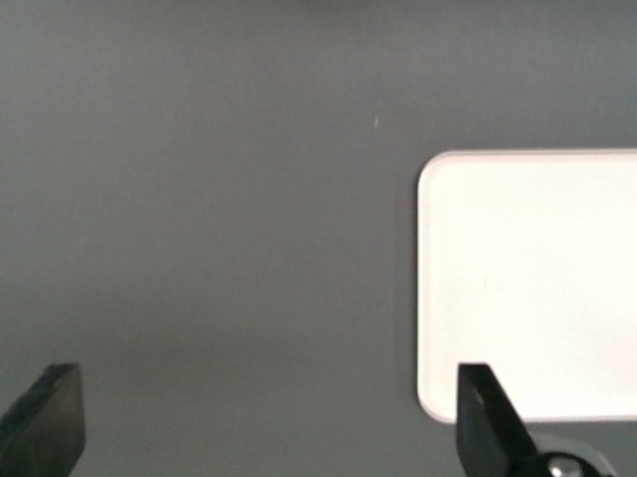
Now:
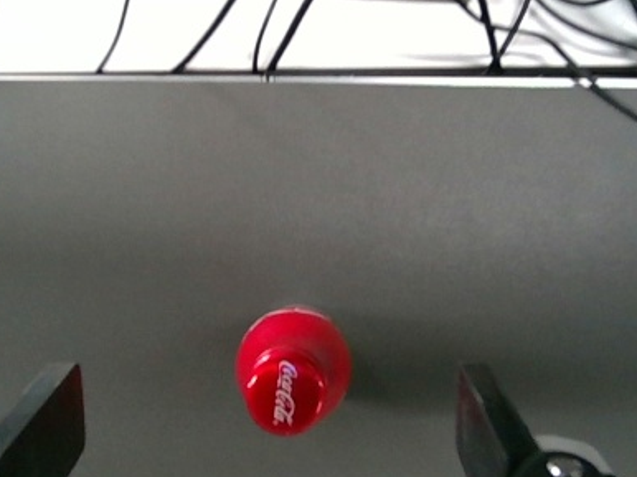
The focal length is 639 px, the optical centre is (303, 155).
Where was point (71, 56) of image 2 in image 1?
out of view
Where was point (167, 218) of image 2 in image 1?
out of view
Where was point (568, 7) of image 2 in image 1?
out of view
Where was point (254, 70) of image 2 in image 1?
out of view
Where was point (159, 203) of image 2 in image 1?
out of view
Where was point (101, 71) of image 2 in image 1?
out of view
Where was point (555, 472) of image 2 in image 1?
on the gripper
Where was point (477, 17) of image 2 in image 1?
out of view
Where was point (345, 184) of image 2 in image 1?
out of view
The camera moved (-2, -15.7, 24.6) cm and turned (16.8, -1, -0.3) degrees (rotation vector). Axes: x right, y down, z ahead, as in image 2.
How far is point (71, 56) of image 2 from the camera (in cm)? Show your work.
Match in image 1: out of view, so can't triangulate
Depth by eye ≈ 44.8 cm
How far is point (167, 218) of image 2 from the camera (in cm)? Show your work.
Match in image 1: out of view, so can't triangulate
Depth by eye ≈ 41.3 cm
